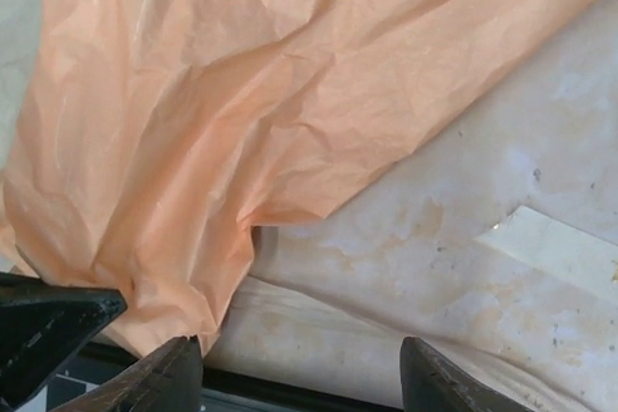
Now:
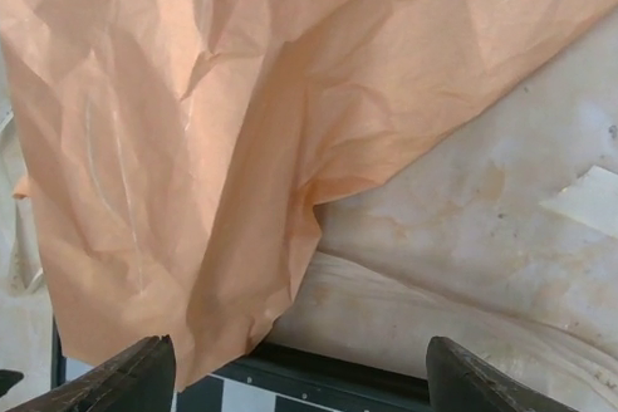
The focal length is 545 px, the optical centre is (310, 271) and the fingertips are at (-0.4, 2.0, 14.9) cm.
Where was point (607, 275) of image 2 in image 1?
[534, 304]
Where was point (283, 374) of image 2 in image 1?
[235, 402]
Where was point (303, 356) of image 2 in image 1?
[255, 382]
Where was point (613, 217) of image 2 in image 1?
[538, 252]
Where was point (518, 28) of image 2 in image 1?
[439, 75]
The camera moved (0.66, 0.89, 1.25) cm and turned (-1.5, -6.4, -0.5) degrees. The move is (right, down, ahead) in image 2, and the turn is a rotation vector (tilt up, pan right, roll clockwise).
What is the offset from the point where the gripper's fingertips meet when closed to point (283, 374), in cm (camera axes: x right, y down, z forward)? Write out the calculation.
In image 1: (235, 402)
Lens distortion: small
With the camera's turn undone = (235, 402) rotated by (1.5, 6.4, 0.5) degrees = (296, 385)
Parallax in x = 296 − 283 = 13 px
Pixels from centre = 296 − 310 = -14 px
Depth = (focal length × move right − pixels from centre × move ahead) ÷ parallax = (545 × 0.66 − (-14) × 1.25) ÷ 13 = (359.7 − (-17.5)) ÷ 13 = 377.2 ÷ 13 = 29.0 cm
Right of the camera = (x − centre x) × depth ÷ focal length = (283 − 310) × 29.0 ÷ 545 = -1.4 cm
Down from the camera = (y − centre y) × depth ÷ focal length = (374 − 271) × 29.0 ÷ 545 = 5.5 cm
Offset = (right, down, depth) − fingertips = (-1.4, 5.5, 29.0) − (-0.4, 2.0, 14.9) = (-1.0, 3.5, 14.1) cm
Between the fingers? no
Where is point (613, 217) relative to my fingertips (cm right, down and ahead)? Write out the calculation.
In image 1: (538, 252)
Lens distortion: small
With the camera's turn undone = (538, 252) rotated by (1.5, 6.4, 0.5) degrees = (614, 239)
Parallax in y = 239 − 217 = 22 px
Pixels from centre = 239 − 271 = -32 px
Depth = (focal length × move down − pixels from centre × move ahead) ÷ parallax = (545 × 0.89 − (-32) × 1.25) ÷ 22 = (485.05 − (-40)) ÷ 22 = 525.05 ÷ 22 = 23.9 cm
Right of the camera = (x − centre x) × depth ÷ focal length = (613 − 310) × 23.9 ÷ 545 = 13.3 cm
Down from the camera = (y − centre y) × depth ÷ focal length = (217 − 271) × 23.9 ÷ 545 = -2.4 cm
Offset = (right, down, depth) − fingertips = (13.3, -2.4, 23.9) − (-0.4, 2.0, 14.9) = (13.7, -4.4, 9.0) cm
Between the fingers? no
